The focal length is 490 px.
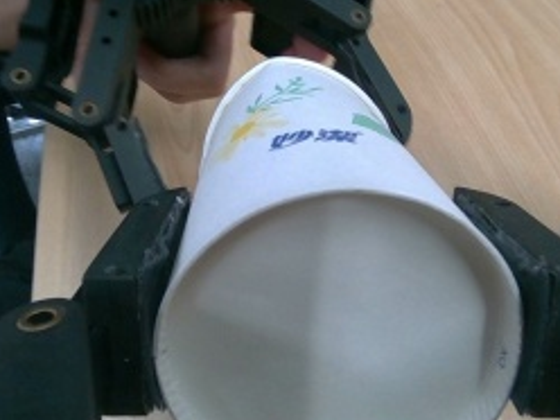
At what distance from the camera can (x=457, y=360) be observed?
76 mm

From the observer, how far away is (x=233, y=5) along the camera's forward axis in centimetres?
18.6

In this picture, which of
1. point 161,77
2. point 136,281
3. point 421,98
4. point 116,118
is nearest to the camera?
point 136,281

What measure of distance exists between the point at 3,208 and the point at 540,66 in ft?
1.656

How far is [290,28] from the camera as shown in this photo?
16.5 cm

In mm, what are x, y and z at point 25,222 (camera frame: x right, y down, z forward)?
(-280, 14, 538)

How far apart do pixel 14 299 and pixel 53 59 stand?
0.247m

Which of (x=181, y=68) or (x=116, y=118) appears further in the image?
(x=181, y=68)

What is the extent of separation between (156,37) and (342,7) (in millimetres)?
71

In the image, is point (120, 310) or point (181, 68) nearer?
point (120, 310)

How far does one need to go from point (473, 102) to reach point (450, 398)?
26.9 centimetres

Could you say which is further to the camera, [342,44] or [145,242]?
[342,44]

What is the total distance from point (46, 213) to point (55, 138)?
0.066 m

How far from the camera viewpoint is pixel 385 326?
0.074m

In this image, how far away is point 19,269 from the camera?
0.403m

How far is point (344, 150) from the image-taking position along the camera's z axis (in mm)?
75

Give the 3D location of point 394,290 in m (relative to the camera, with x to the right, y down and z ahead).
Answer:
(0.017, 0.012, 0.072)

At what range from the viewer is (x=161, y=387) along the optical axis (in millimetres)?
74

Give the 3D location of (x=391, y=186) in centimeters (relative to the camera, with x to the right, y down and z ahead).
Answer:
(1.5, -0.3, 6.6)

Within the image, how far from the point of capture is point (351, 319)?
0.073m

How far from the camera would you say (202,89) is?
0.675 feet

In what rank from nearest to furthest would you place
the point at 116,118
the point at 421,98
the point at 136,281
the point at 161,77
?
the point at 136,281
the point at 116,118
the point at 161,77
the point at 421,98

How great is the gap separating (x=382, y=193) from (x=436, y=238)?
11mm
